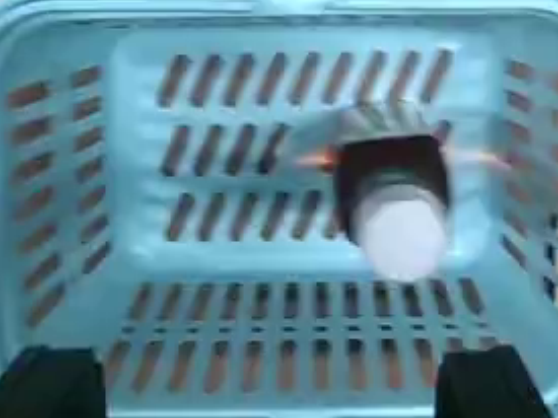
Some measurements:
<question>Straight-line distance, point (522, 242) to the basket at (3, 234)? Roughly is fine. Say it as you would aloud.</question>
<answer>Two hundred ninety-five millimetres</answer>
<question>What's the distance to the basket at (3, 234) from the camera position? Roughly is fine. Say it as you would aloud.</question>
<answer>Three hundred ninety millimetres</answer>
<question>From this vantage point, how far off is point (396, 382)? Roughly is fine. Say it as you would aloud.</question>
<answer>Four hundred twenty-one millimetres</answer>
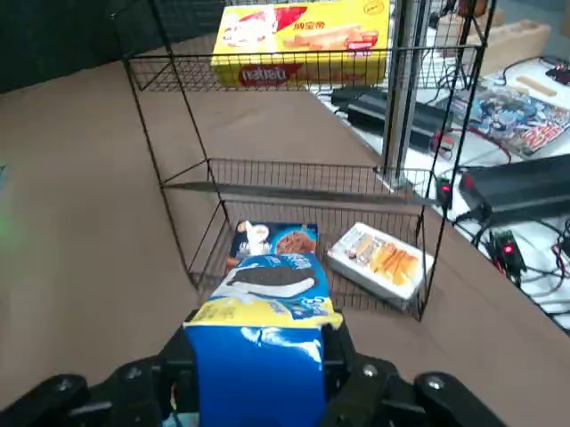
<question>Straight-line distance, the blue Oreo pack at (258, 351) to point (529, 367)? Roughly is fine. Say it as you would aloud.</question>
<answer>Five hundred fifty-three millimetres</answer>
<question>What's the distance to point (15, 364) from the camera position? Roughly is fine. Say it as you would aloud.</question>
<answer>Five hundred eighty-seven millimetres</answer>
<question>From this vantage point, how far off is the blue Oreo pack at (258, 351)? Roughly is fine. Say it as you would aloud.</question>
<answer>One hundred eleven millimetres</answer>
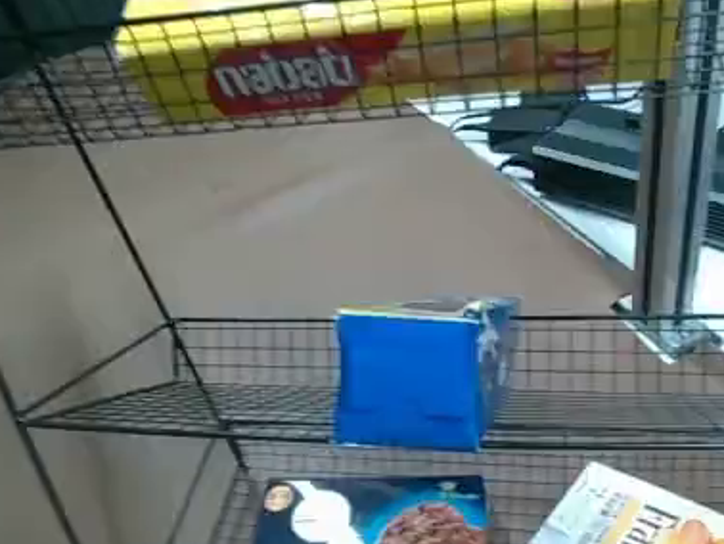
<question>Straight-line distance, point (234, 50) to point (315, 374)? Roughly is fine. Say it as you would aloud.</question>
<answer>Four hundred forty-eight millimetres</answer>
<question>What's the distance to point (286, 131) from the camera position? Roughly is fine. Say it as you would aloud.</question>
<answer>One thousand seventy-two millimetres</answer>
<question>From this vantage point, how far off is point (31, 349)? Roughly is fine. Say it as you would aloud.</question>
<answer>Seven hundred ninety-eight millimetres</answer>
